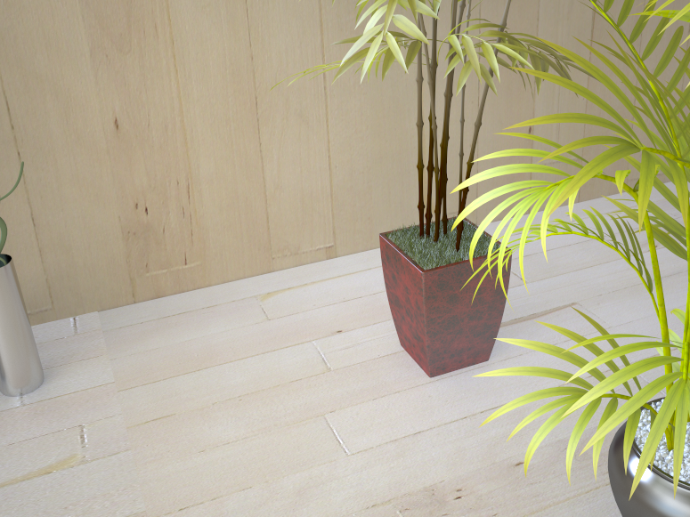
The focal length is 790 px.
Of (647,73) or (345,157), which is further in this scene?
(345,157)

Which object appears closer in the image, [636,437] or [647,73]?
[647,73]

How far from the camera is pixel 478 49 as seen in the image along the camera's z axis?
2072 mm

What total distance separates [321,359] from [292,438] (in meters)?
0.26

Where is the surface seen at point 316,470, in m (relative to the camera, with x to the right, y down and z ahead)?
(-0.05, 0.37, 1.41)

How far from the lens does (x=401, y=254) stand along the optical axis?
156cm

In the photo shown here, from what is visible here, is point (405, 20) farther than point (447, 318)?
No

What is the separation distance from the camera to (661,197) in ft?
7.94

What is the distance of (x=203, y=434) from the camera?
1.52 meters

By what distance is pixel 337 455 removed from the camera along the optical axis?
56.9 inches

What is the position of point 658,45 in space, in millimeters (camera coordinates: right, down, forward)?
(936, -635, 2298)

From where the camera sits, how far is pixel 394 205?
2.17m

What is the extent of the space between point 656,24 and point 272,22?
1177mm

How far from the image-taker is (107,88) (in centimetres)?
176

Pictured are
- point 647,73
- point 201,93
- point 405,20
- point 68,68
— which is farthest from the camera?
point 201,93

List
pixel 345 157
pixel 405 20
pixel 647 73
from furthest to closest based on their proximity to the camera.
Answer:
pixel 345 157 > pixel 405 20 > pixel 647 73

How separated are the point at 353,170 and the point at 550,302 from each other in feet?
2.00

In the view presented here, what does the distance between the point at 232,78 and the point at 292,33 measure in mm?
180

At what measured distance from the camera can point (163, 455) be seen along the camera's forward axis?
1.47 metres

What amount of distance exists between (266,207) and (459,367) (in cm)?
68

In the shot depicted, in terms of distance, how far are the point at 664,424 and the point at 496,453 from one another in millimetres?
620

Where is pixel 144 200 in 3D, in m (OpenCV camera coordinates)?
(-0.48, -0.14, 1.89)

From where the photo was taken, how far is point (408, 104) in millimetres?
2059
